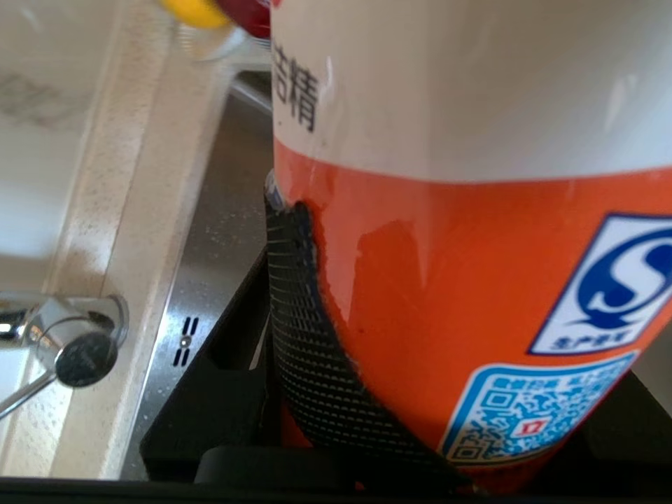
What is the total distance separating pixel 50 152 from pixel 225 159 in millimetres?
146

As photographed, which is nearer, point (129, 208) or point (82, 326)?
point (82, 326)

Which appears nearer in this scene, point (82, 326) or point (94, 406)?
point (82, 326)

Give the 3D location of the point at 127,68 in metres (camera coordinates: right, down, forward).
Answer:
(-0.193, -0.171, 0.430)

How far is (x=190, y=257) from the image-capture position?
1.369 feet

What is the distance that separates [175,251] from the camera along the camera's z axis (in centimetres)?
40.7

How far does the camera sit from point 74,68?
0.400 m

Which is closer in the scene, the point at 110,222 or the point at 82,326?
the point at 82,326

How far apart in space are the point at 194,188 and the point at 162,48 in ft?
0.495

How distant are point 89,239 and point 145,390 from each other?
0.494 feet

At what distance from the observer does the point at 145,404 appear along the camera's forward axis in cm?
41.9

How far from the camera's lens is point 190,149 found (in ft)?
1.339

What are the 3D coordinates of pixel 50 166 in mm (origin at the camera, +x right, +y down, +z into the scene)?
(-246, -74, 401)

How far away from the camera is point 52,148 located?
400mm

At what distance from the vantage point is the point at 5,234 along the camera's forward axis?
38.6 cm

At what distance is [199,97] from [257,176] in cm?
8.7

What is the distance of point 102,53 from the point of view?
0.413 m

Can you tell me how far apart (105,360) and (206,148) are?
19.4 centimetres

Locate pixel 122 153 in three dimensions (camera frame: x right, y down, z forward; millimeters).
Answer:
(-203, -94, 440)

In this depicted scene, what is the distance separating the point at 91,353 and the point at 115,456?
14.0 cm

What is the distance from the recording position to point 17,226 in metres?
0.390
